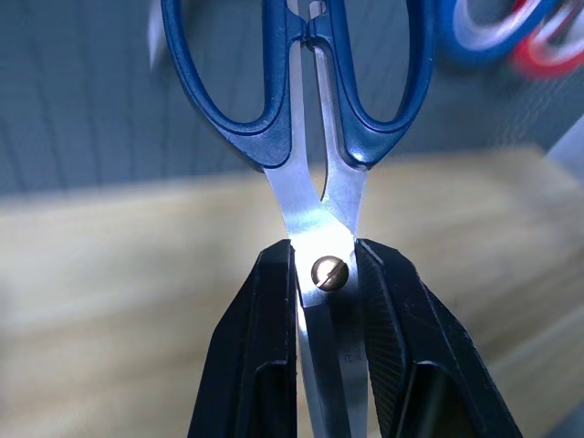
What depth would a depth sensor at the camera report for the spot at pixel <113, 275>, in m? Answer in JSON.

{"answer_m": 0.256}

What depth does the camera see the spot at pixel <26, 278> at, in m? Answer in JSON.

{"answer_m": 0.238}

which is nearer, the spot at pixel <319, 253> or the spot at pixel <213, 348>
Answer in JSON.

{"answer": "spot at pixel <213, 348>"}

Say which is nearer to the lens: the spot at pixel <60, 298> or the spot at pixel <209, 383>. Answer in JSON.

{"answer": "spot at pixel <209, 383>"}

